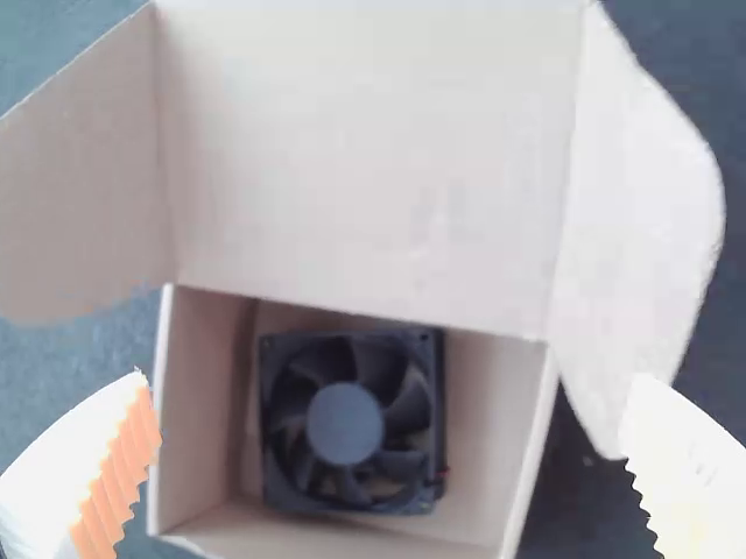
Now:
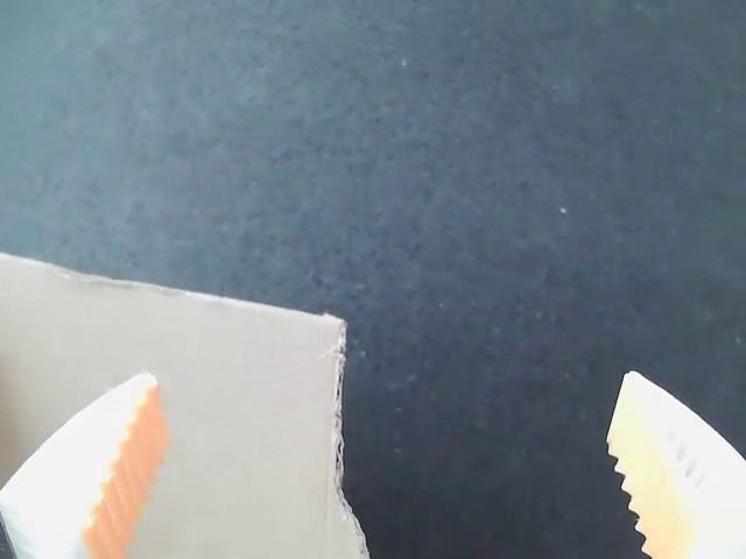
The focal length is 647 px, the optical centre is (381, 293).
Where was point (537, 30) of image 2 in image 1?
out of view
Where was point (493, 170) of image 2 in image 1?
out of view
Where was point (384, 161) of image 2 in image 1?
out of view
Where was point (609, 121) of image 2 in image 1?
out of view
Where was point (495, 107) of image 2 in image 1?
out of view
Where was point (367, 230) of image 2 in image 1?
out of view
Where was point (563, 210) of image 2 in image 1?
out of view
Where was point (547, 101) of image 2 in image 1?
out of view
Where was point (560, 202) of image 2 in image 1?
out of view
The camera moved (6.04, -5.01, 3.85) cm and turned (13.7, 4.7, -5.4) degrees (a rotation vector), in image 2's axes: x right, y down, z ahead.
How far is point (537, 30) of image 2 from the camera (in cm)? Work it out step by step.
Match in image 1: out of view, so can't triangulate
Estimated depth ≈ 33.8 cm
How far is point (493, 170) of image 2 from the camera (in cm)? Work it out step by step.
Match in image 1: out of view, so can't triangulate
Estimated depth ≈ 31.9 cm
